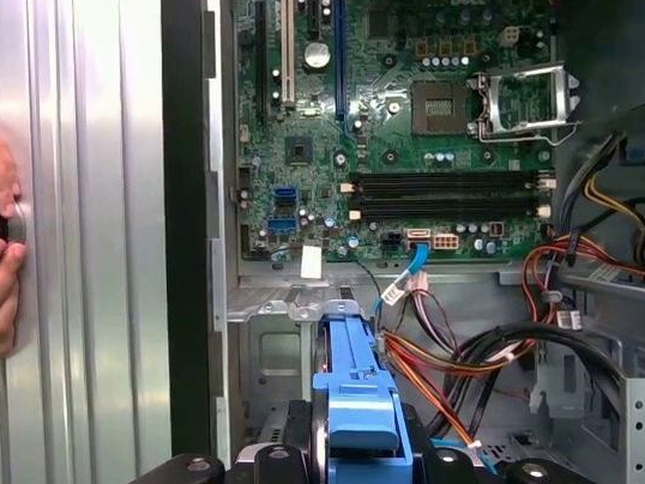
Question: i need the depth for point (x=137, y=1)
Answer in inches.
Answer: ~15.3 inches

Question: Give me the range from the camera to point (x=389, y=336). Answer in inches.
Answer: ~13.7 inches

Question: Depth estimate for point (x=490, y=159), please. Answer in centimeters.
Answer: ~36.9 centimeters

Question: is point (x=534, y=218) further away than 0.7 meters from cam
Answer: No

